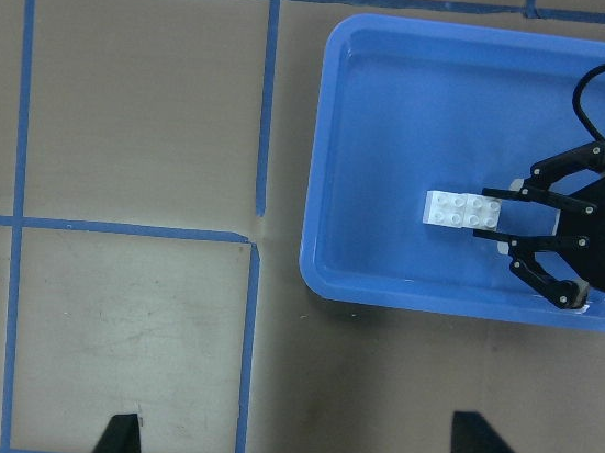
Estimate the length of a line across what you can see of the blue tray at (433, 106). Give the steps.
Real span ≈ 26.4 cm
Edges: (451, 312), (484, 27)
Apparent span = sqrt((484 - 451)^2 + (312 - 27)^2) = 287 px
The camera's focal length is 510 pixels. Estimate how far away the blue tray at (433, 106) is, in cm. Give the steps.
Distance from the camera = focal length * real span / apparent span = 510 * 26.4 / 287 = 46.9 cm
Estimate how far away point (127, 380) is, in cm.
52.1
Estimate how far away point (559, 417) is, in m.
0.511
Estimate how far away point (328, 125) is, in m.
0.471
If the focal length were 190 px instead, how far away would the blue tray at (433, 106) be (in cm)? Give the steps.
Distance from the camera = focal length * real span / apparent span = 190 * 26.4 / 287 = 17.5 cm
